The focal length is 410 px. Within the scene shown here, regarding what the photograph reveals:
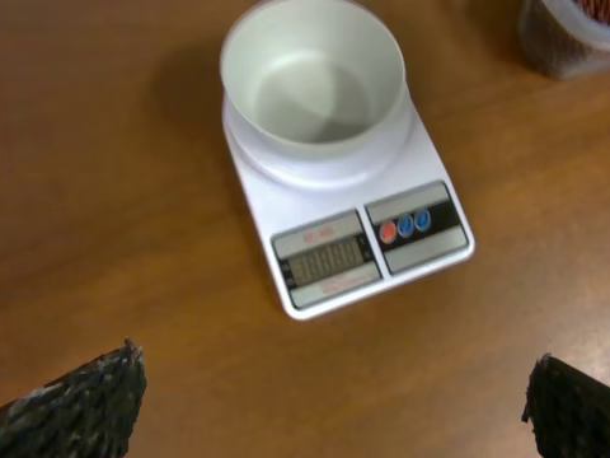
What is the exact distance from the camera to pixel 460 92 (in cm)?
36.7

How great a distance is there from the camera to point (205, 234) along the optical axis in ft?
1.063

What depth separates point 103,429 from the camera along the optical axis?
0.277ft

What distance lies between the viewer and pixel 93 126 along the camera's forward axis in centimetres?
35.3

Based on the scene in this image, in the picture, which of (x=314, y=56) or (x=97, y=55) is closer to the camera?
(x=314, y=56)

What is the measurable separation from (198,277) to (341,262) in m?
0.106

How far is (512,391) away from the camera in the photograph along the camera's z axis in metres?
0.287

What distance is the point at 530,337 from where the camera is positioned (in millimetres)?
299

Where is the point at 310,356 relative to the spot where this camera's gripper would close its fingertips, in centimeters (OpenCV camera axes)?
(-0.4, 5.7, 20.1)

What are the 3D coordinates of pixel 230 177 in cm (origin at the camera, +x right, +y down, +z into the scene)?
(-5.9, -4.1, 33.9)

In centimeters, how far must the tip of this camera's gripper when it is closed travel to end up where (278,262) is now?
20.4

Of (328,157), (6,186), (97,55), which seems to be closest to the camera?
(328,157)

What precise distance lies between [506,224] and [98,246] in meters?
0.320

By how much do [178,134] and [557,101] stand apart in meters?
0.343

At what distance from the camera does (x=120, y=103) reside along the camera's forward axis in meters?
0.360

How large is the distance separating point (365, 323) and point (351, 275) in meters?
0.039

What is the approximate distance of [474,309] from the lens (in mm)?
306

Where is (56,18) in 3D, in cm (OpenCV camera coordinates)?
(-22.0, -18.8, 38.7)

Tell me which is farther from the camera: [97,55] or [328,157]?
[97,55]

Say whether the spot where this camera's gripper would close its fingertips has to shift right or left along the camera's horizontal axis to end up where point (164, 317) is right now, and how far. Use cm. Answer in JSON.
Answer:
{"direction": "left", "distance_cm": 10.8}

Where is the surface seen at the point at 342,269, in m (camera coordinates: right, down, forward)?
(0.028, 0.029, 0.298)

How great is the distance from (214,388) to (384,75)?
24.9 centimetres

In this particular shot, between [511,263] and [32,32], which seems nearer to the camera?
[511,263]

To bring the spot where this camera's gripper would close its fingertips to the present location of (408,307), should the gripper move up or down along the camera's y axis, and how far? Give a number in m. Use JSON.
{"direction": "down", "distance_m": 0.025}

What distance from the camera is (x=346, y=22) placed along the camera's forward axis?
0.293m

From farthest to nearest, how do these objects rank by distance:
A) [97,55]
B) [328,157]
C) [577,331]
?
[97,55] > [577,331] > [328,157]

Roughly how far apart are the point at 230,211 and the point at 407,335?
0.165 meters
